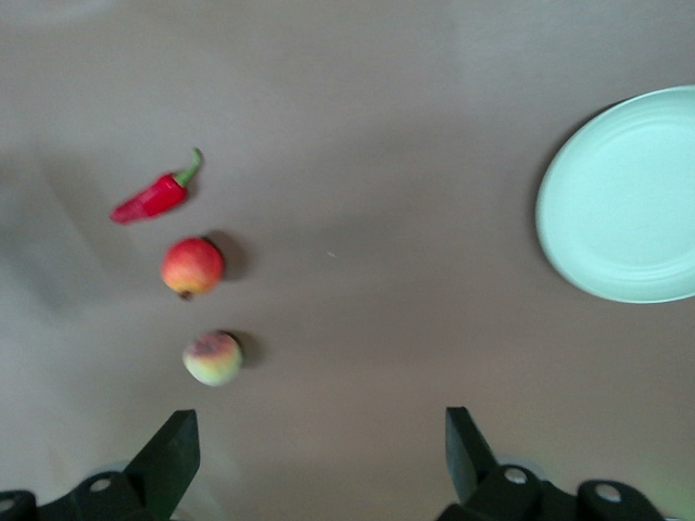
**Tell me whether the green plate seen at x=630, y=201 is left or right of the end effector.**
right

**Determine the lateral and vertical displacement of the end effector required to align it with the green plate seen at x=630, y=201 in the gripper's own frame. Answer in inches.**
right 12.3 in and up 3.6 in

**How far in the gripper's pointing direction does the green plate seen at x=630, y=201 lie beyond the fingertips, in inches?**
approx. 11.5 in

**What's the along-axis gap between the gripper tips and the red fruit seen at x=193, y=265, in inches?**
approx. 15.3 in

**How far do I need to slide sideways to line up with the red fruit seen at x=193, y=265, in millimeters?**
left 189 mm

